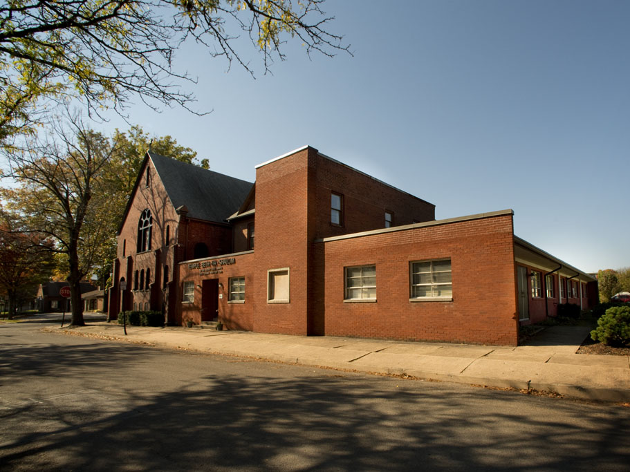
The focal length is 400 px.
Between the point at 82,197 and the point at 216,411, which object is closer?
the point at 216,411

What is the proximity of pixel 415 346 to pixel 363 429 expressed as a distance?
7627mm

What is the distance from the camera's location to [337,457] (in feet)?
14.4

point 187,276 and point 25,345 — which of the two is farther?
point 187,276

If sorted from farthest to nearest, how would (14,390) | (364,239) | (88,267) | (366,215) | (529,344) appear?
(88,267) > (366,215) > (364,239) > (529,344) > (14,390)

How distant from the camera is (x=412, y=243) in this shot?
46.9ft

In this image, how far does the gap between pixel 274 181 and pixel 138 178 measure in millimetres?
17809

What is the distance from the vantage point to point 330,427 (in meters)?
5.42

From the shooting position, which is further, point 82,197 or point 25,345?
point 82,197

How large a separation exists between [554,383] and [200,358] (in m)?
9.43

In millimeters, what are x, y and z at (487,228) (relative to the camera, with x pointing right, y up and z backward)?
(5416, 243, -12466)

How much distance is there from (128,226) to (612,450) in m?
34.4

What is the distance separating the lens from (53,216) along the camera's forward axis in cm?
3911

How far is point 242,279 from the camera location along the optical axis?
70.2 feet

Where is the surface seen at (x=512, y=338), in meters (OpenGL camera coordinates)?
(5.78, -3.00, -11.56)

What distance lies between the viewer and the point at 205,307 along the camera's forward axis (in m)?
24.1

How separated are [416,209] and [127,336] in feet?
61.2

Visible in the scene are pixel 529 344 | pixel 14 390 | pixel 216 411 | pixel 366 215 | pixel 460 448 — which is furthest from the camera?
pixel 366 215

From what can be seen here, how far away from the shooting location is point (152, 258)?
29209 mm

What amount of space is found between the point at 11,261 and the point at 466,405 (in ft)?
161

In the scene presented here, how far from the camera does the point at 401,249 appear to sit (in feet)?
47.7

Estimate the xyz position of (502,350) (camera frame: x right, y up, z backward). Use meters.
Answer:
(5.19, -3.16, -10.97)

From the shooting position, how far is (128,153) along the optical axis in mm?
41278
